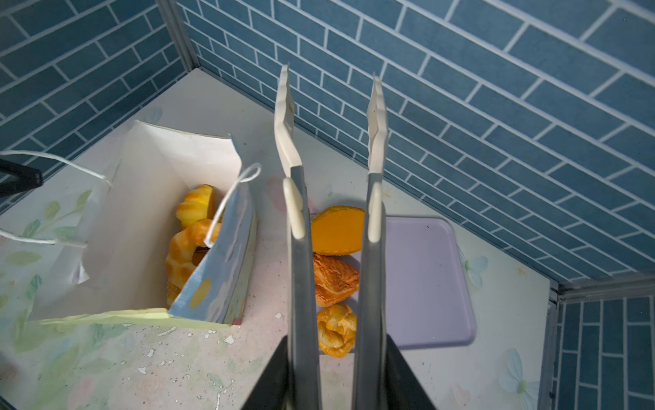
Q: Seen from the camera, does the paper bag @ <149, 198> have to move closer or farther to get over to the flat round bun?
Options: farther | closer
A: farther
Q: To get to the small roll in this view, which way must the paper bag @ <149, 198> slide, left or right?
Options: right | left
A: right
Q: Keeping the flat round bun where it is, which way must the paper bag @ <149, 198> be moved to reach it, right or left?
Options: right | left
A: right
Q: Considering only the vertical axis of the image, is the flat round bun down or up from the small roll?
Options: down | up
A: up
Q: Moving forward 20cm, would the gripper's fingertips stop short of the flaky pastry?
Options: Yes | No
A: Yes
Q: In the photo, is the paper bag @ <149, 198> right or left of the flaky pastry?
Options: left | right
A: left
